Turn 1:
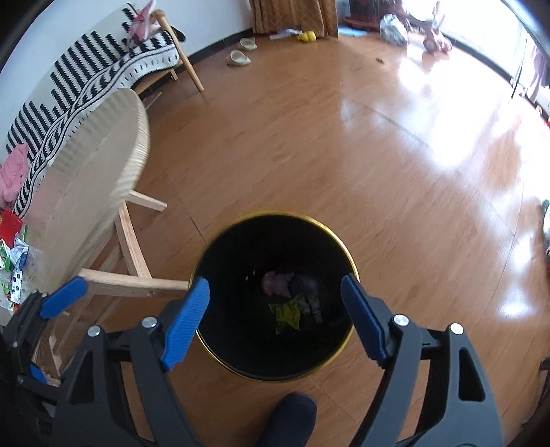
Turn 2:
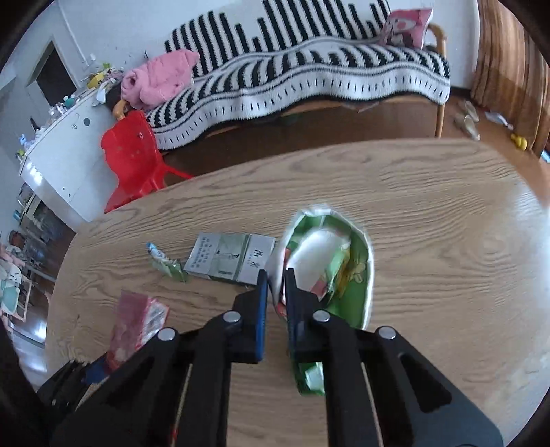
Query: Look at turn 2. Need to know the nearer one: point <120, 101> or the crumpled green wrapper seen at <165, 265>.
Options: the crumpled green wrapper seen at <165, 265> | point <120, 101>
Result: the crumpled green wrapper seen at <165, 265>
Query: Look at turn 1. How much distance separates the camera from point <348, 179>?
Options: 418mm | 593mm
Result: 593mm
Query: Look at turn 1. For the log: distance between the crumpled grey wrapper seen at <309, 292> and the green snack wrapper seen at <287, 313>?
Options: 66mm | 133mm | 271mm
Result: 66mm
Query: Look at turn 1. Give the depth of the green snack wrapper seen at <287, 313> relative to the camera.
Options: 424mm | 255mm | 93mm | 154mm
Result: 424mm
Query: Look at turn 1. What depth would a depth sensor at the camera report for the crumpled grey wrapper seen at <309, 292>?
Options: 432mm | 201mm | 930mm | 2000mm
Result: 432mm
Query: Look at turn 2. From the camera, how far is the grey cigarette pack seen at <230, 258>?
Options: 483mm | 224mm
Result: 224mm
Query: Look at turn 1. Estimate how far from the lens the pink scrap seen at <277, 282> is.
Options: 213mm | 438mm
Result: 438mm
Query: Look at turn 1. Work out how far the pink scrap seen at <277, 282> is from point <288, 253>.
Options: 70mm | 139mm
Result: 70mm
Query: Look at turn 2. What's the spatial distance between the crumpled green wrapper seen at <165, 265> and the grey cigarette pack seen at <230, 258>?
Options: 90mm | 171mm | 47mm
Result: 90mm
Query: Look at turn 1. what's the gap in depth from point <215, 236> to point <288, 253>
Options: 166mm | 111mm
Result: 111mm
